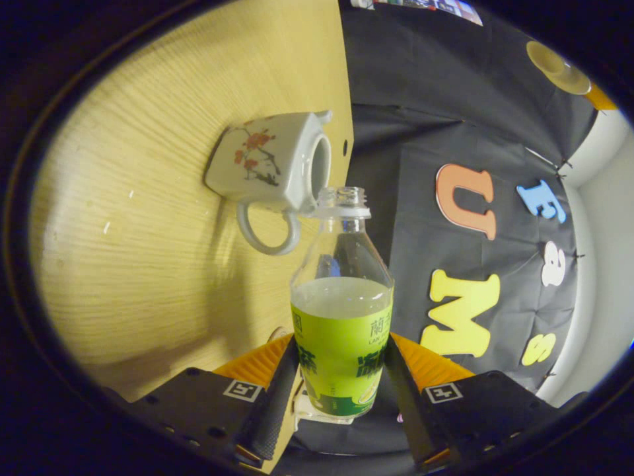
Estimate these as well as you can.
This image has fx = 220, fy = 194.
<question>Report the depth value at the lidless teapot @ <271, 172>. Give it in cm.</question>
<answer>Roughly 9.4 centimeters</answer>
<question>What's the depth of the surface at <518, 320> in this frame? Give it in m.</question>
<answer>Roughly 0.498 meters</answer>
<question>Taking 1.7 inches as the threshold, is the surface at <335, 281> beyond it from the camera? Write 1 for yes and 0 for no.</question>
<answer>1</answer>
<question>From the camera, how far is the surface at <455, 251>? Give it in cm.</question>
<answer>Roughly 61.0 centimeters</answer>
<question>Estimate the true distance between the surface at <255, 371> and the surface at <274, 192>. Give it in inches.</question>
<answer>Roughly 4.0 inches</answer>
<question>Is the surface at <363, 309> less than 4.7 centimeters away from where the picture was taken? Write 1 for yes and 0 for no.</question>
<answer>0</answer>
